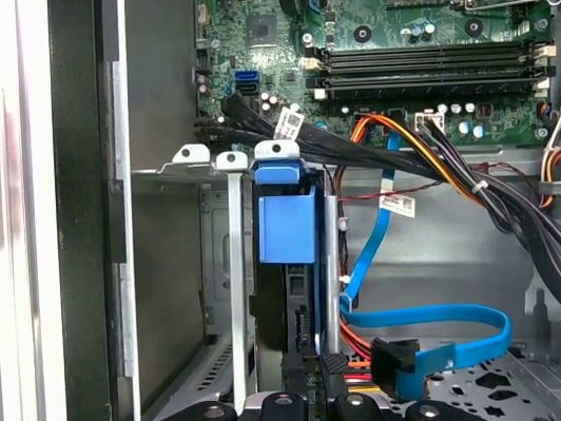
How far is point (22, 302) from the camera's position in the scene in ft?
1.160

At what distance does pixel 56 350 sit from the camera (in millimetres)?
353

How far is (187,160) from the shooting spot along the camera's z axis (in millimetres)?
165

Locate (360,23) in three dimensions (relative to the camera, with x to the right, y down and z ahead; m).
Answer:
(0.056, -0.131, 0.292)

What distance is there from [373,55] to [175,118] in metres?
0.140

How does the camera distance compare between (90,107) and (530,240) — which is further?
(530,240)

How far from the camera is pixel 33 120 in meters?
0.347

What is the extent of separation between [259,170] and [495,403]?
0.192 m

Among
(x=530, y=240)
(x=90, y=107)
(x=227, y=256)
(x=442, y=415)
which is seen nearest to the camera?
(x=442, y=415)

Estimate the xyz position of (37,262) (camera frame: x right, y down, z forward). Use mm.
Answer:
(-205, 43, 352)

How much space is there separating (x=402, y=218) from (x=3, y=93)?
34.1 cm

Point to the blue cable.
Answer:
(430, 314)

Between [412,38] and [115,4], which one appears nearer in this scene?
[115,4]

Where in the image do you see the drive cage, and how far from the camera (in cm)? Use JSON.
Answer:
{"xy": [233, 271], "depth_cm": 16.9}

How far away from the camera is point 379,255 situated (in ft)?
1.029

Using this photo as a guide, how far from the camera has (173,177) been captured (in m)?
0.197

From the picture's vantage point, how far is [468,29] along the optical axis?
0.282m

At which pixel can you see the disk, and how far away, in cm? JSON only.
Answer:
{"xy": [286, 230], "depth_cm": 16.2}

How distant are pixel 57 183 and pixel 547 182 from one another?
272 millimetres

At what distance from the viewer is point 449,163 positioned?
0.779 ft
